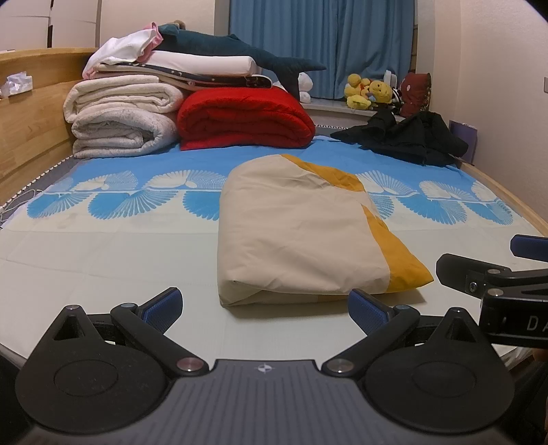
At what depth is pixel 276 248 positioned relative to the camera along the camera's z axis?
0.347 m

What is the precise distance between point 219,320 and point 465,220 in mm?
721

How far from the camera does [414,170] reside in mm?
924

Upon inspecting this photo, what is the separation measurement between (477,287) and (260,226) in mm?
309

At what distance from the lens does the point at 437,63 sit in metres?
1.176

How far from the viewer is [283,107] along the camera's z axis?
3.109 ft

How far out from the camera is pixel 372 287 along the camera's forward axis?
32.8cm

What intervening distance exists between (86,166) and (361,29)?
7.676ft

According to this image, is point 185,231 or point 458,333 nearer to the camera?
point 458,333

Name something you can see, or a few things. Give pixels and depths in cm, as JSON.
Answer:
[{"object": "crumpled black garment", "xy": [408, 137], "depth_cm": 105.5}, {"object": "plush shark", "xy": [240, 51], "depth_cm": 98.2}, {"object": "red blanket", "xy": [243, 118], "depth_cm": 96.0}]

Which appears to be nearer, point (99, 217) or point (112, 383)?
point (112, 383)

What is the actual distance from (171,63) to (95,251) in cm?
92.7

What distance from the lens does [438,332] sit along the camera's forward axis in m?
0.067

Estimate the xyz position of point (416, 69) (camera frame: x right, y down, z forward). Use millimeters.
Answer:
(1140, -1214, 1405)

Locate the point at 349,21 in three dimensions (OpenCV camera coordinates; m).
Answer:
(0.714, -1.811, 1.585)

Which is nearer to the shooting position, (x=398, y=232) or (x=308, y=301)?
(x=308, y=301)

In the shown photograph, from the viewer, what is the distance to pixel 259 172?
0.524 m

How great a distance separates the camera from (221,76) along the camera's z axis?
0.952 metres
